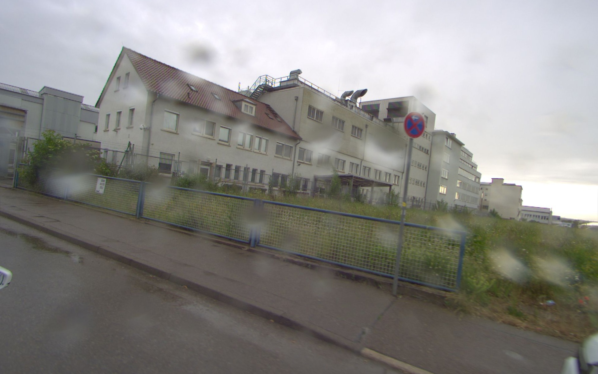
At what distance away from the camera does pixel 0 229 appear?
6.52m

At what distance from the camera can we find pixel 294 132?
1353 inches

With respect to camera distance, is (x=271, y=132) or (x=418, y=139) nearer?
(x=418, y=139)

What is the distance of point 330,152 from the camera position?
127ft

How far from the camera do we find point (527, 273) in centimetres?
636

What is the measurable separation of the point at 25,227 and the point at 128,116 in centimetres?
1979

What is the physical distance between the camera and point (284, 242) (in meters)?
7.02

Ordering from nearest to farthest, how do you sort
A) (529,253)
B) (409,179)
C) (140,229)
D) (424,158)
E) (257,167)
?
1. (140,229)
2. (529,253)
3. (257,167)
4. (409,179)
5. (424,158)

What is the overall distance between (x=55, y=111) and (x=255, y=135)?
167 feet

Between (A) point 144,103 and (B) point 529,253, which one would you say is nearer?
(B) point 529,253

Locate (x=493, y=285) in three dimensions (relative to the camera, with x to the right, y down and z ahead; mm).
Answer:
(3623, 1617, 5753)

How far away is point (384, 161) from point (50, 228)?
46999mm

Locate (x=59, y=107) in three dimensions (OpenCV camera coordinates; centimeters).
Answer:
(-4551, -1597, 5814)

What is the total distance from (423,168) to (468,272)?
202ft

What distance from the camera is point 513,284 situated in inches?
234

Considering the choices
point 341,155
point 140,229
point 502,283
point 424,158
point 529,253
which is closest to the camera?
point 502,283

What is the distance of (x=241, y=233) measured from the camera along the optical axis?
7314 mm

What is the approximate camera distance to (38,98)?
56.2 metres

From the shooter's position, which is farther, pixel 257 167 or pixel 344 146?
pixel 344 146

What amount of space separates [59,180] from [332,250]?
1125 centimetres

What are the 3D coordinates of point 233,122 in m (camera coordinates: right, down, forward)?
(-6.01, -6.23, 27.49)

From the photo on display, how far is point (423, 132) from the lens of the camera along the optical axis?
4.90 meters

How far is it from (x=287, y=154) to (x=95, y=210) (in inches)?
1030
